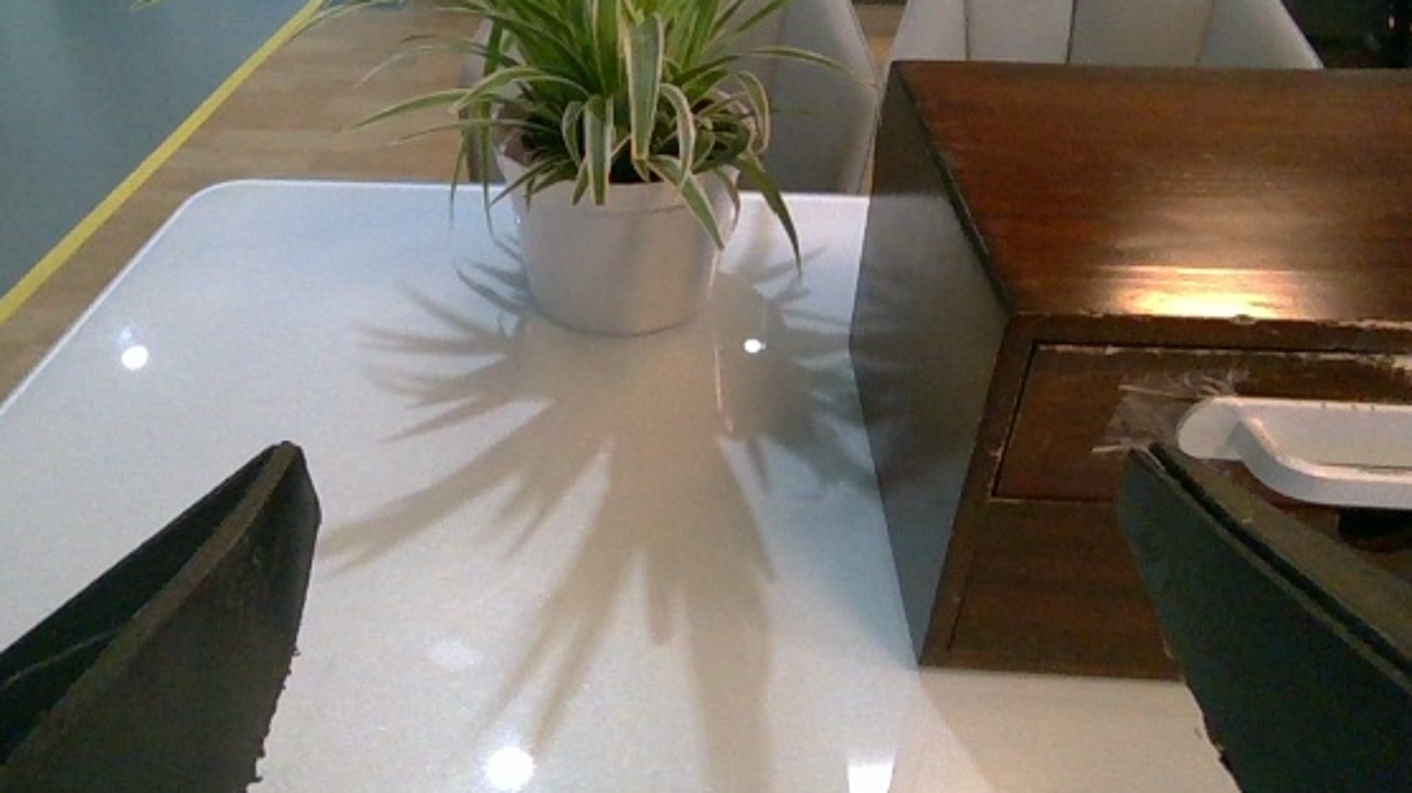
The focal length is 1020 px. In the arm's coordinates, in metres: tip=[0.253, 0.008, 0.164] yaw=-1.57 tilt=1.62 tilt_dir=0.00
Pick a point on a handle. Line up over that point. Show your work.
Handle: pixel (1314, 447)
Spot straight below the gripper: below the image
Offset right in the image ≈ 0.251 m
Offset up in the image ≈ 0.213 m
Image right, in the arm's axes = (cos(yaw), sin(yaw)) = (cos(-1.57), sin(-1.57)) = (0.001, -1.000)
Image up, in the arm's axes = (-sin(yaw), cos(yaw)) = (1.000, 0.001)
Move = offset right × image right + offset up × image up = 0.251 × (0.001, -1.000) + 0.213 × (1.000, 0.001) = (0.213, -0.251) m
New position = tip + move = (0.253, 0.008) + (0.213, -0.251) = (0.466, -0.243) m
Distance to move = √(0.213² + (-0.251)²) = 0.329 m
Lined up to begin with (within 0.02 m)? 0.329 ≥ 0.02, so no
